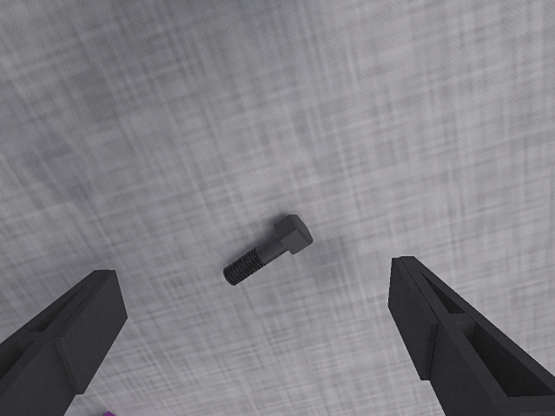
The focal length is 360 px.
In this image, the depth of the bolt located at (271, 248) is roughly 13 cm.
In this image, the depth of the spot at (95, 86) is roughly 12 cm.
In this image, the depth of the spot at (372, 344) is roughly 16 cm.
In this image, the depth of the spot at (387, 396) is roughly 17 cm.
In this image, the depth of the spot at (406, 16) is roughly 11 cm.
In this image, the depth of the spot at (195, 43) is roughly 11 cm.
